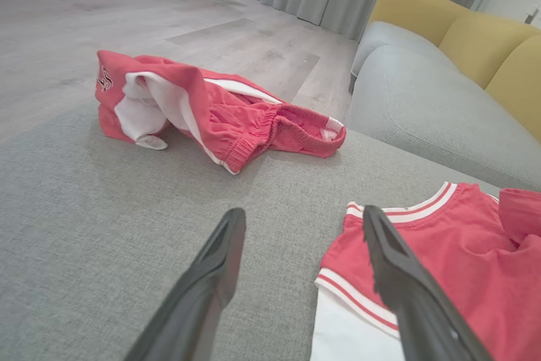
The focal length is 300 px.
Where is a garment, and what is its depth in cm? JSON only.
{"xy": [157, 92], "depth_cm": 21.5}
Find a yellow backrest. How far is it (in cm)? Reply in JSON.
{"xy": [482, 38], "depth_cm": 172.9}
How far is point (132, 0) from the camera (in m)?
1.898
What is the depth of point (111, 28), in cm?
143.3
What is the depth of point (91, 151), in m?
0.251
